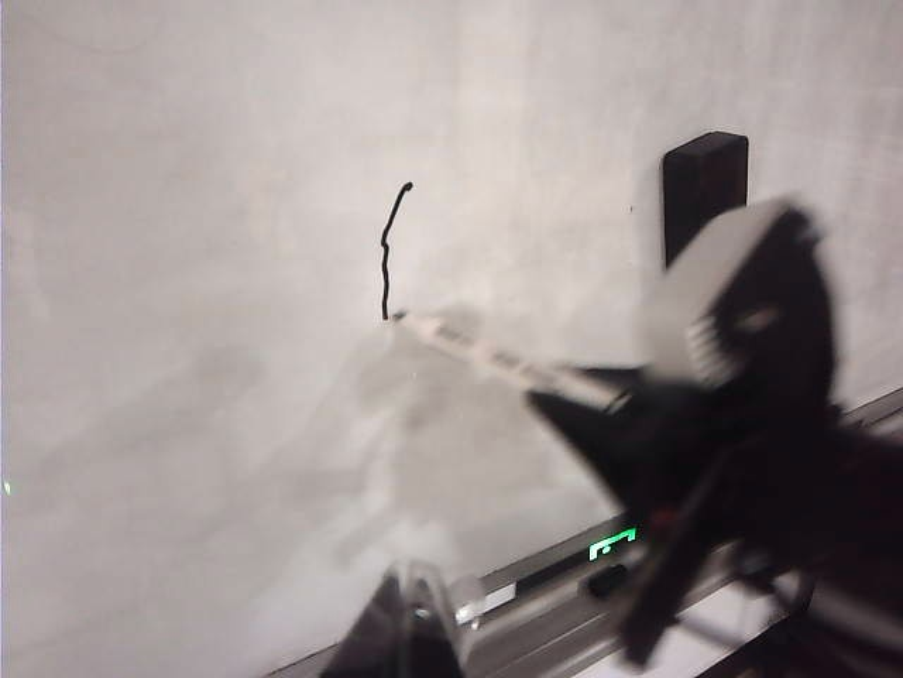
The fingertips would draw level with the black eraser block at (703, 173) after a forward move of 33 centimeters.
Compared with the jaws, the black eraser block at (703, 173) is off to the right.
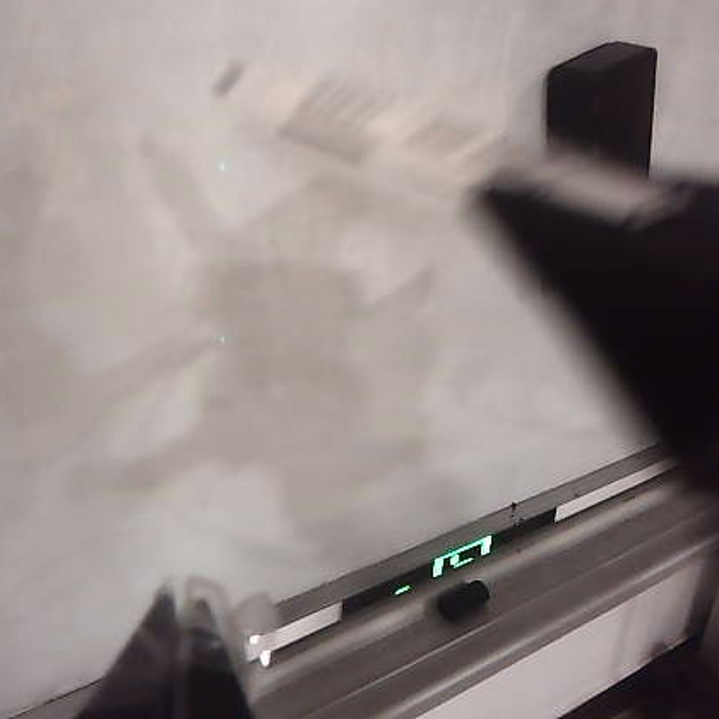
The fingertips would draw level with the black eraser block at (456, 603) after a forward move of 28 centimeters.
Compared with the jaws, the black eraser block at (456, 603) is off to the right.
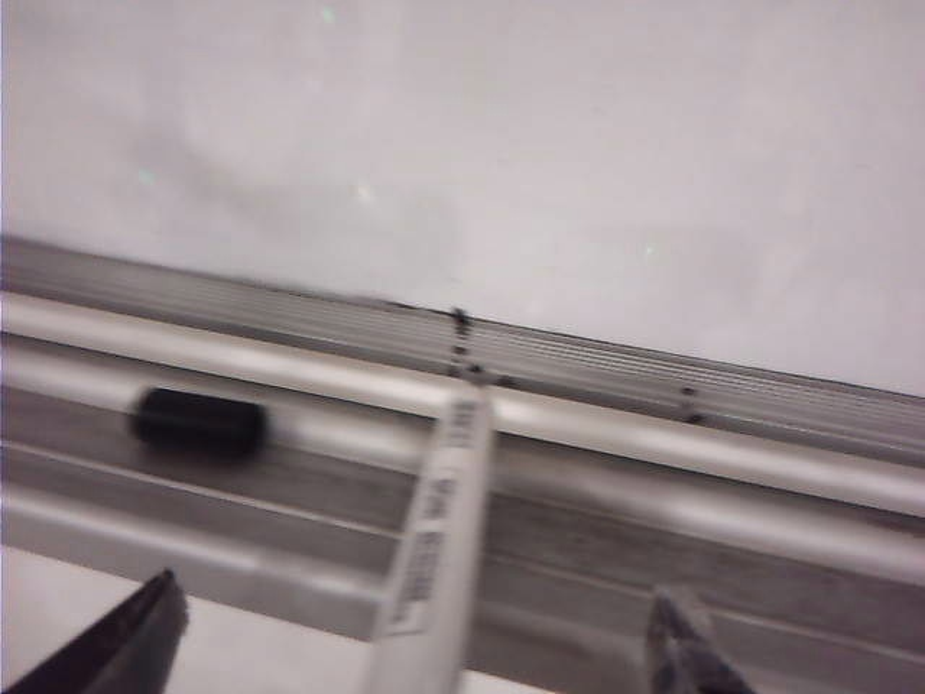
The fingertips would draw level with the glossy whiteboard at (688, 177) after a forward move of 9 centimeters.
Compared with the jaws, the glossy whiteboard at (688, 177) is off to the right.
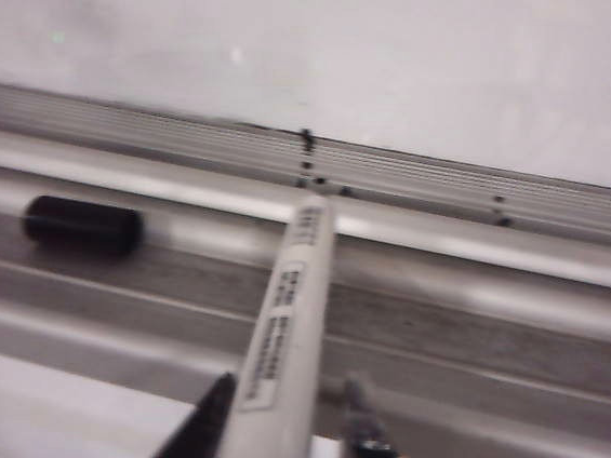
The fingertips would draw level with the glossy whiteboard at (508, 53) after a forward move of 8 centimeters.
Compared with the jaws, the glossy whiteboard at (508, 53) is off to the right.
